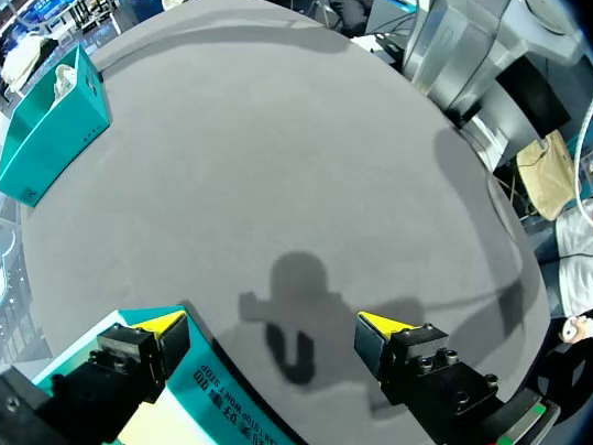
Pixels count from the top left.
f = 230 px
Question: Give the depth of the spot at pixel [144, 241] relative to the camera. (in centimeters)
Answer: In camera coordinates, the spot at pixel [144, 241] has a depth of 28.8 centimeters.

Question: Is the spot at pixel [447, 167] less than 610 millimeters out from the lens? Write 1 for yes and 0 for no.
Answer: 1

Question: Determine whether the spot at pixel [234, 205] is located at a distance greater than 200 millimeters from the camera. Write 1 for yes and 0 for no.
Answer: 1

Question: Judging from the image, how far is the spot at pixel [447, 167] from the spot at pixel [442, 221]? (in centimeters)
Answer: A string stretched from the spot at pixel [447, 167] to the spot at pixel [442, 221] would measure 11.3 centimeters.

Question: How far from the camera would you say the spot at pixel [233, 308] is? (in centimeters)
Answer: The spot at pixel [233, 308] is at a depth of 27.4 centimeters.

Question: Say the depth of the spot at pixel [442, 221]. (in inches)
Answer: The spot at pixel [442, 221] has a depth from the camera of 13.0 inches.

